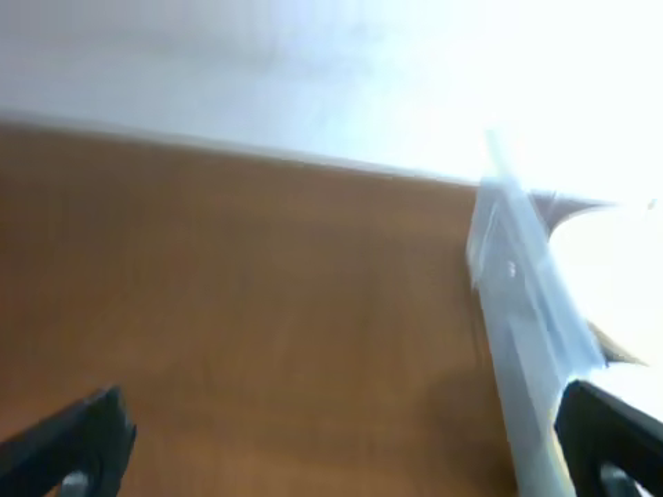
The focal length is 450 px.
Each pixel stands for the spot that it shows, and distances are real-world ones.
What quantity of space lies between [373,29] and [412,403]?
1.388 feet

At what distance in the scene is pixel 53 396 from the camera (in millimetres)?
298

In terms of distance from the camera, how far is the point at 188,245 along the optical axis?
0.45m

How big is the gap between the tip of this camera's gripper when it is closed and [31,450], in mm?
55

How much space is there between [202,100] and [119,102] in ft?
0.39

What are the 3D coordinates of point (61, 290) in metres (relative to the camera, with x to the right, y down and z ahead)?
(-0.224, 0.035, 0.379)

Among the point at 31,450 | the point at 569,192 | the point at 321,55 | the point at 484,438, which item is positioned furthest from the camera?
the point at 569,192

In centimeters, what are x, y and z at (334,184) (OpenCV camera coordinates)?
(0.5, -8.2, 57.7)

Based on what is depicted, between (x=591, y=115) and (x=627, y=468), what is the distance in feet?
1.91

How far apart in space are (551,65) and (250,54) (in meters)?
0.36

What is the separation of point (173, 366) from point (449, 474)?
0.661ft

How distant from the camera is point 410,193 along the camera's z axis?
1.880ft

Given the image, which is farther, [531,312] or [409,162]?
[409,162]

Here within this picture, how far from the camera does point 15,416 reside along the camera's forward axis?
11.22 inches

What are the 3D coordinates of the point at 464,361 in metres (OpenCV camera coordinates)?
(0.105, 0.089, 0.349)

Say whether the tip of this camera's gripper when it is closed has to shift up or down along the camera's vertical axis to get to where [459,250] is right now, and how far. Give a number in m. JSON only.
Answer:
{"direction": "up", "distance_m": 0.032}

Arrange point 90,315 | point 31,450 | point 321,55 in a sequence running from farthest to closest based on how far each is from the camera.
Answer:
point 321,55, point 90,315, point 31,450

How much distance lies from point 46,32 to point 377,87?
16.73 inches

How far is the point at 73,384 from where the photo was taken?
307 millimetres

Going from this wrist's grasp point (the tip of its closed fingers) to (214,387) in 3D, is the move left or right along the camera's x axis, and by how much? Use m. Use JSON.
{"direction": "left", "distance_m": 0.083}

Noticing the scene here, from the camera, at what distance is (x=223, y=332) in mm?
355

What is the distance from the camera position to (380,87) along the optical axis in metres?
0.56

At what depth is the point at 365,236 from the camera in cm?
48.3

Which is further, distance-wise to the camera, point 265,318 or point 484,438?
point 265,318

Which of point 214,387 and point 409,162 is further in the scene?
point 409,162

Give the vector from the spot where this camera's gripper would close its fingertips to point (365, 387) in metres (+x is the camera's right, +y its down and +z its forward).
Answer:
(0.022, 0.066, 0.227)

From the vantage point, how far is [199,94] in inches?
23.39
